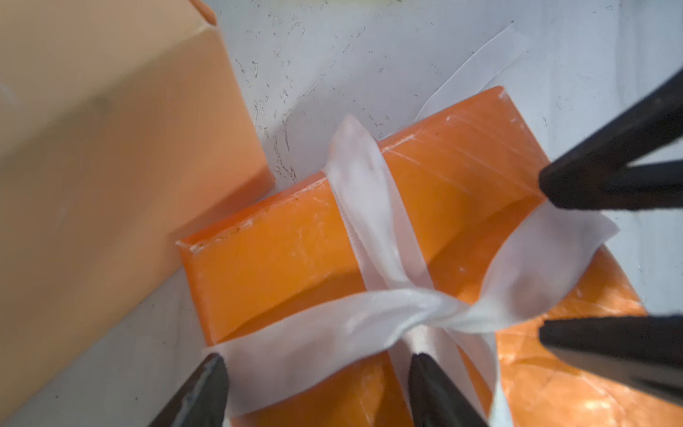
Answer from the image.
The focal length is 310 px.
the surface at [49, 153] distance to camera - 6.0 cm.
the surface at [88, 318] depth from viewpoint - 13.5 cm.
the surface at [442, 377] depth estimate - 8.8 cm.
